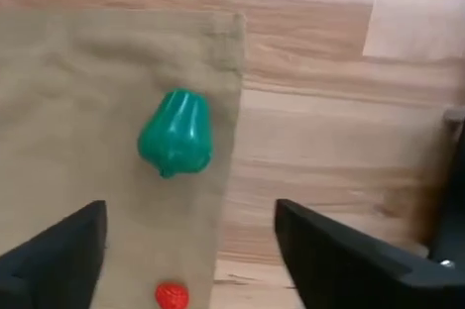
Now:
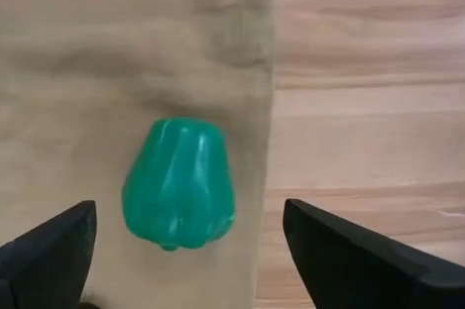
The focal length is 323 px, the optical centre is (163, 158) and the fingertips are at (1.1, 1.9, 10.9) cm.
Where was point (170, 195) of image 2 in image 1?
[171, 135]
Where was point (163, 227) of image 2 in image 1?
[163, 152]
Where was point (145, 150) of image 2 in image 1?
[157, 112]
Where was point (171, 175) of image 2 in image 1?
[173, 124]
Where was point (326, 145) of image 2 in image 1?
[271, 130]
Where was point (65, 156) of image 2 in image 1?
[101, 113]
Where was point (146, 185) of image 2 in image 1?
[155, 129]
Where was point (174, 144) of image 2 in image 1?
[178, 105]
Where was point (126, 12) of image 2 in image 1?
[157, 27]
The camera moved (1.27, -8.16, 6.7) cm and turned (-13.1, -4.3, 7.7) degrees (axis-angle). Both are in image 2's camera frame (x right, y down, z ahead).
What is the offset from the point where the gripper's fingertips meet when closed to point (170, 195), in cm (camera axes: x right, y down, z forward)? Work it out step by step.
In image 1: (171, 135)
Lens distortion: small
Corrected for the turn = (171, 135) rotated by (13.1, 4.3, -7.7) degrees = (188, 55)
Shift in y = 55 - 195 = -140 px
Pixels from centre = 55 - 158 = -103 px
Depth = (focal length × move down - pixels from centre × move ahead) / shift = (323 × (-8.16) - (-103) × 6.7) / (-140) = (-2635.68 - (-690.1)) / (-140) = -1945.58 / (-140) = 13.9 cm
Right of the camera = (x - centre x) × depth / focal length = (170 - 163) × 13.9 / 323 = 0.3 cm
Down from the camera = (y - centre y) × depth / focal length = (195 - 158) × 13.9 / 323 = 1.6 cm
Offset = (right, down, depth) - fingertips = (0.3, 1.6, 13.9) - (1.1, 1.9, 10.9) = (-0.8, -0.3, 3.0) cm
Between the fingers? no
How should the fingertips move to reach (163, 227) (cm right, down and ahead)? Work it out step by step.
In image 1: (163, 152)
Lens distortion: small
Corrected for the turn = (163, 152) rotated by (13.1, 4.3, -7.7) degrees = (182, 75)
Shift in y = 75 - 227 = -152 px
Pixels from centre = 75 - 158 = -83 px
Depth = (focal length × move down - pixels from centre × move ahead) / shift = (323 × (-8.16) - (-83) × 6.7) / (-152) = (-2635.68 - (-556.1)) / (-152) = -2079.58 / (-152) = 13.7 cm
Right of the camera = (x - centre x) × depth / focal length = (163 - 163) × 13.7 / 323 = 0.0 cm
Down from the camera = (y - centre y) × depth / focal length = (227 - 158) × 13.7 / 323 = 2.9 cm
Offset = (right, down, depth) - fingertips = (0.0, 2.9, 13.7) - (1.1, 1.9, 10.9) = (-1.1, 1.0, 2.8) cm
Between the fingers? no
